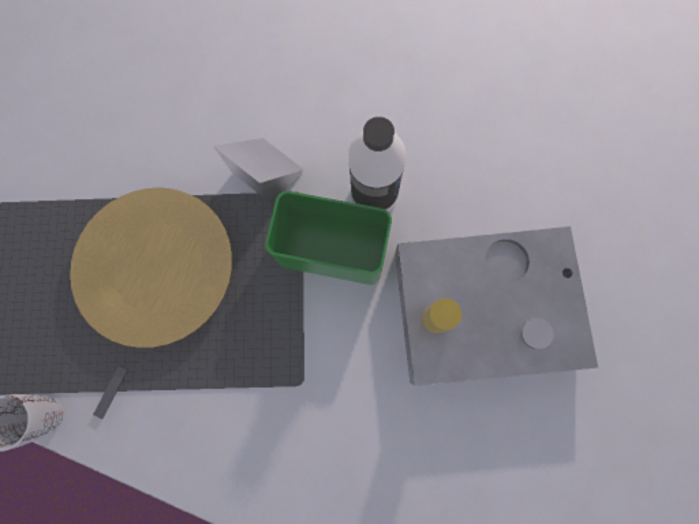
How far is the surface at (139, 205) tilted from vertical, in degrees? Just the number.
60
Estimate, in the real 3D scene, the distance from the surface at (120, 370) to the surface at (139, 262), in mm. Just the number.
134
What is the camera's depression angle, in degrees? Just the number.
78
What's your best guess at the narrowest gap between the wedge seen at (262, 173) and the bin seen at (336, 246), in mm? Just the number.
25
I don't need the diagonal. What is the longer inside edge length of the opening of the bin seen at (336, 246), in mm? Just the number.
127
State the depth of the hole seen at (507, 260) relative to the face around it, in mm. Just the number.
10
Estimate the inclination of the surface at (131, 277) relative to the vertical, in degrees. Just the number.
90
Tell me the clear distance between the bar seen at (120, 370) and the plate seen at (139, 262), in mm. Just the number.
34
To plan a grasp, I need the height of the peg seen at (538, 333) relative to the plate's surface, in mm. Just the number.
9
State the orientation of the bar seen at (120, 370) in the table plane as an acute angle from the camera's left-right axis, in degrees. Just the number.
66
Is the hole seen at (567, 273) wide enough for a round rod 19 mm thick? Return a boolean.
False
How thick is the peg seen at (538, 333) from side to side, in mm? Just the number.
33
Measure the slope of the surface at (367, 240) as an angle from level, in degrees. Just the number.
0
